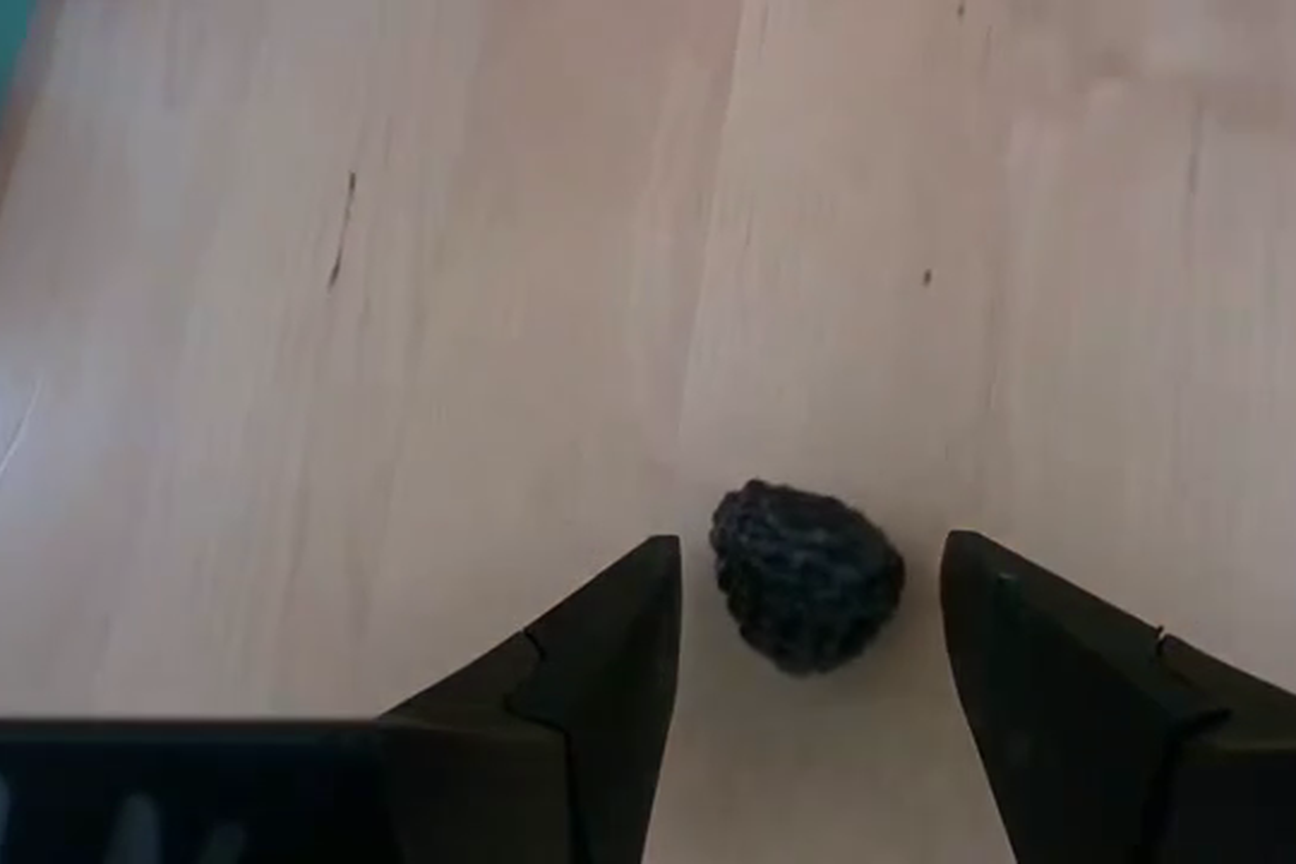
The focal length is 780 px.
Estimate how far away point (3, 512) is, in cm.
13.7
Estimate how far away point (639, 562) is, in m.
0.096
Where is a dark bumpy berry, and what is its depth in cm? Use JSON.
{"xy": [807, 572], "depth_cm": 10.0}
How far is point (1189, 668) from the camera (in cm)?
6.9
